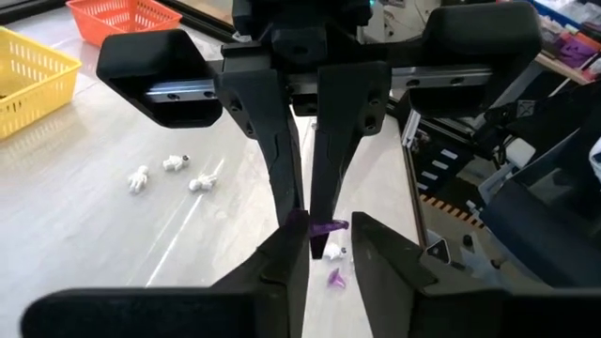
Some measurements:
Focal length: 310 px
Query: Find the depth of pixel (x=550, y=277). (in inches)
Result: 47.6 in
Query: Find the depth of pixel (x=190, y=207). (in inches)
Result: 14.5 in
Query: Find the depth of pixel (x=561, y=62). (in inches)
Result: 78.2 in
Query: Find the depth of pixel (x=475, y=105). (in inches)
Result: 6.1 in
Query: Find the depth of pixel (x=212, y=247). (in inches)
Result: 13.5 in
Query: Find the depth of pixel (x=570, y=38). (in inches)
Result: 77.0 in
